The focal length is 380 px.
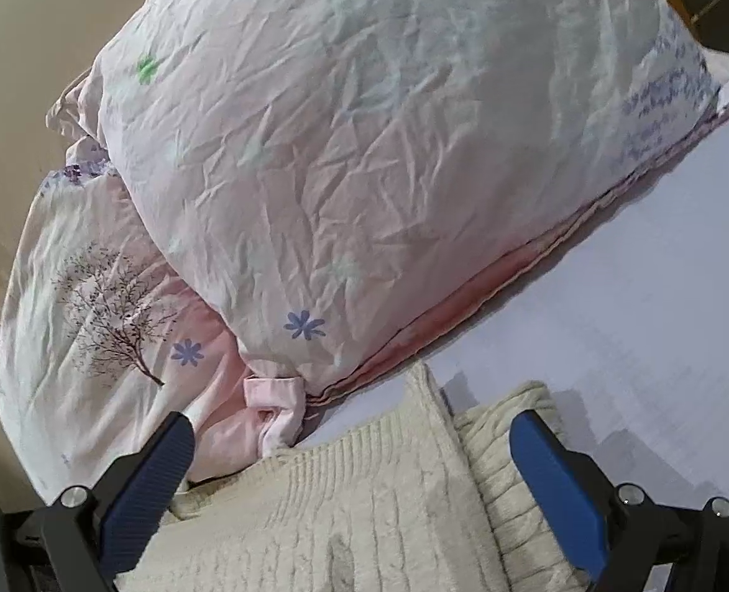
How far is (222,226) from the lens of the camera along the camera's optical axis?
206 mm

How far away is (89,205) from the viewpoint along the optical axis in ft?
0.853

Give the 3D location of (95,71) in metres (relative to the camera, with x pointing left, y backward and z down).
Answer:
(0.224, -0.220, -0.194)

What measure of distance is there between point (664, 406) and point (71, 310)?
40.4cm

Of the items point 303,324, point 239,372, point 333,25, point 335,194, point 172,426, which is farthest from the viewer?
point 239,372

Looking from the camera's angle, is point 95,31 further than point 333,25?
Yes

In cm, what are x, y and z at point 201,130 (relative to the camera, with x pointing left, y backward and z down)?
(8.9, -18.2, -9.2)

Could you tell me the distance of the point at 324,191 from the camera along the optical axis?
0.185m

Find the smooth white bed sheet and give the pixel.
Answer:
(696,277)

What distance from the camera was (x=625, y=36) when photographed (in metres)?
0.129

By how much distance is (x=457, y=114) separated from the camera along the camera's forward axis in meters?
0.158

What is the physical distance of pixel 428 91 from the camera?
0.507 feet

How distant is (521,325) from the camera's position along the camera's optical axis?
19.5 centimetres

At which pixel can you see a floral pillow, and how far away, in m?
(355, 122), 0.167 m

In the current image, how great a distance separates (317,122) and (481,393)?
15.7cm

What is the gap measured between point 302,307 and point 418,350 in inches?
3.07

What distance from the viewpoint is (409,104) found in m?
0.159

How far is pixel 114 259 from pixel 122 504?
266mm

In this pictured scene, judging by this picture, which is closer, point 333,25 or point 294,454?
point 333,25
